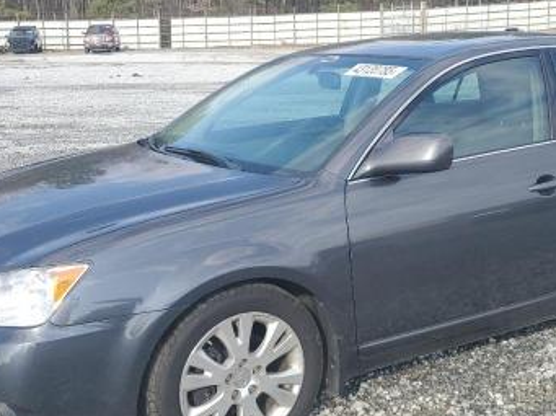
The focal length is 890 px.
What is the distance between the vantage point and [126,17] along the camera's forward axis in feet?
219

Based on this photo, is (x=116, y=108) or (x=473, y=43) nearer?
(x=473, y=43)

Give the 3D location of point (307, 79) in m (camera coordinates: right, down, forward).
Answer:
(0.15, -0.65, 4.48)

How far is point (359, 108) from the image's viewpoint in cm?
385

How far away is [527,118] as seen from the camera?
4132 millimetres

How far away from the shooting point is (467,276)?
380cm

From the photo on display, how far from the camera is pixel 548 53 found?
14.1 feet

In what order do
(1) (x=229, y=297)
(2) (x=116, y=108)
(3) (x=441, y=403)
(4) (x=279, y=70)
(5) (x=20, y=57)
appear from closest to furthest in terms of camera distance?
(1) (x=229, y=297), (3) (x=441, y=403), (4) (x=279, y=70), (2) (x=116, y=108), (5) (x=20, y=57)

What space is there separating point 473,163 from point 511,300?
668 millimetres

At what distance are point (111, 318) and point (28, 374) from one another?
0.32 m

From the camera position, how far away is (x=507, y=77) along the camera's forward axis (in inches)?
163

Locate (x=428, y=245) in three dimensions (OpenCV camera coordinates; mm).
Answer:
(626, 156, 3665)

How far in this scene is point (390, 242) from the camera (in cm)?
357

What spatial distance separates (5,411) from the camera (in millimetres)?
3036

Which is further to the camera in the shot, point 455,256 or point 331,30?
point 331,30

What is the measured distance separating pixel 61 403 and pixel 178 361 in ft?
1.37

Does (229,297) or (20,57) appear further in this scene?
(20,57)

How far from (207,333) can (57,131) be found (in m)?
9.89

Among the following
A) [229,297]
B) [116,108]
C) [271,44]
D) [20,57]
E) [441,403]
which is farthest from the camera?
[271,44]

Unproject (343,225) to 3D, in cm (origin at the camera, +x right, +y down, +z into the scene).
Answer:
(26, 7, 347)

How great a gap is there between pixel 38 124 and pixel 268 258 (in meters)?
10.8

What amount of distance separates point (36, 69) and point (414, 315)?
2793 cm

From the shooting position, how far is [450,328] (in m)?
3.83
